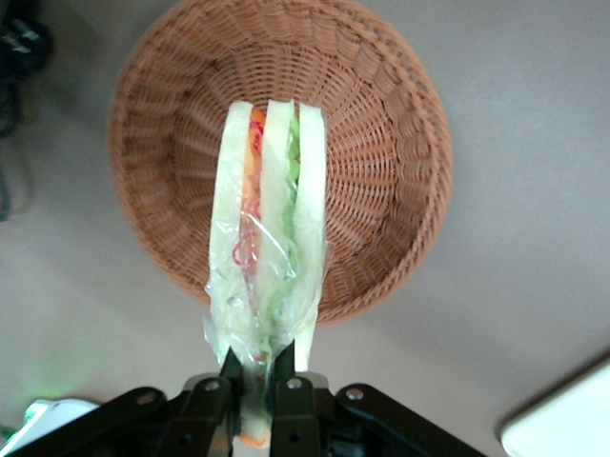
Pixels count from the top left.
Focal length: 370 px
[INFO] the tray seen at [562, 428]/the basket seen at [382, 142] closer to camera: The basket
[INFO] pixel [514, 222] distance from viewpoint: 13.6 in
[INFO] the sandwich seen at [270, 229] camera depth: 6.3 in
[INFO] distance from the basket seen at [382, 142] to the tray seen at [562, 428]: 15.5 in
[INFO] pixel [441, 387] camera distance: 17.1 in
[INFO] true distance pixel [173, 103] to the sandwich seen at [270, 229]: 9.2 in
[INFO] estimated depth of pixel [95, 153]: 15.3 in
